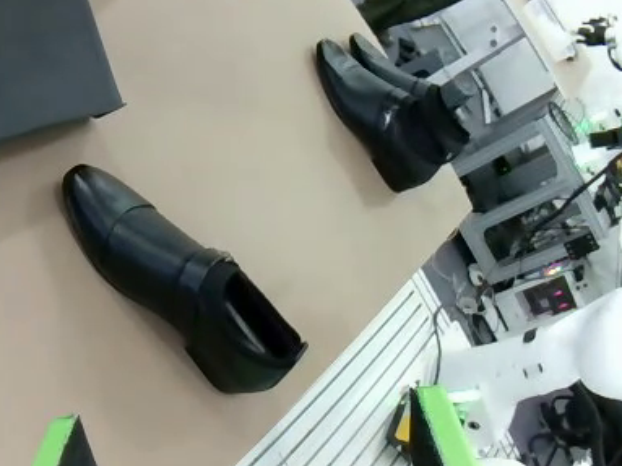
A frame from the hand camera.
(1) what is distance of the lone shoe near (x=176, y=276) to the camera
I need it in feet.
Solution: 1.6 feet
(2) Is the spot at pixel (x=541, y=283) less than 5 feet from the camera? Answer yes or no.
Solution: no
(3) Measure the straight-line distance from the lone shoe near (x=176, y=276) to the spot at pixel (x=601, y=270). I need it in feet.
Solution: 9.0 feet
